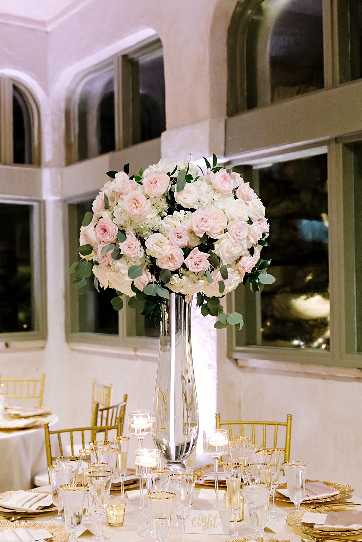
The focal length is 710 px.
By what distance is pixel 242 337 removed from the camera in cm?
495

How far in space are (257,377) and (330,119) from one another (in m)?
1.73

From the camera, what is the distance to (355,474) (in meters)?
4.04

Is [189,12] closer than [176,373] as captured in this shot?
No

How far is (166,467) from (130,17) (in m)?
4.41

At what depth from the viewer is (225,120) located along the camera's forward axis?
16.1 ft

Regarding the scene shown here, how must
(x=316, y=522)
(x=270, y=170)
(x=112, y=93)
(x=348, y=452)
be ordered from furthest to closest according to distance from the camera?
1. (x=112, y=93)
2. (x=270, y=170)
3. (x=348, y=452)
4. (x=316, y=522)

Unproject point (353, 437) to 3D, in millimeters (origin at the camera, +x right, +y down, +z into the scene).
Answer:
(986, 952, 4062)

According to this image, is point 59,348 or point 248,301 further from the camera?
point 59,348

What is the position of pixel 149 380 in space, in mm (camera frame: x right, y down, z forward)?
(-256, 904, 5841)

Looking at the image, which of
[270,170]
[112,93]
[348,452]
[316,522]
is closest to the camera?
[316,522]

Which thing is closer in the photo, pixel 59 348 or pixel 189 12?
pixel 189 12

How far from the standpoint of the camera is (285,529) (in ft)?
7.33

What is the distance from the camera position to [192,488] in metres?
2.06

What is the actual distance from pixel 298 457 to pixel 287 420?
1.10 metres

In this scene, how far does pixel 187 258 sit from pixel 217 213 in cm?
18

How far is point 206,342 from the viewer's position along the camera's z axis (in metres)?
4.99

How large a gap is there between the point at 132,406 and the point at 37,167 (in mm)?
2595

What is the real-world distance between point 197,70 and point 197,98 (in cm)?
20

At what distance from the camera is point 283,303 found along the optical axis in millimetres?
4801

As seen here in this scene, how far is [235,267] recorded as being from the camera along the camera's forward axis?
245 centimetres

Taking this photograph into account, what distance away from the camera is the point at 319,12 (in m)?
4.51

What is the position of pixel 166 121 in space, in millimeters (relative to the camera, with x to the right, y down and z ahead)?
(-113, -1151, 5476)
